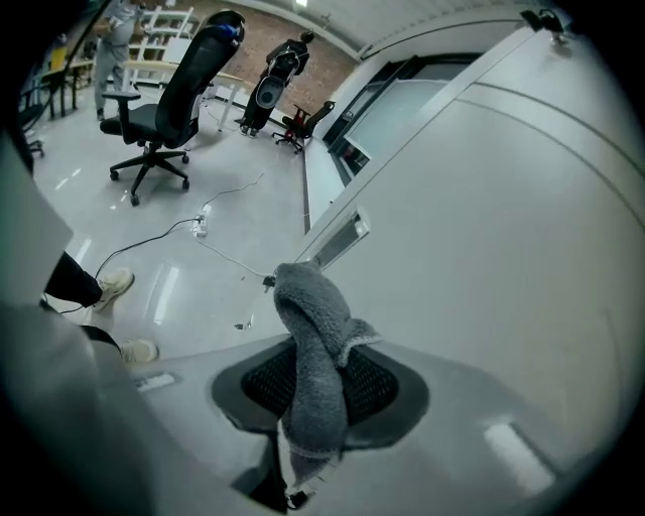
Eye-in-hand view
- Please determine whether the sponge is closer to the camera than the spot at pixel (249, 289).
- I can't spot any sponge.
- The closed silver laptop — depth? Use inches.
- This image doesn't seem to have a closed silver laptop in it.
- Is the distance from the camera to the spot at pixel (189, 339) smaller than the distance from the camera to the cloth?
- no
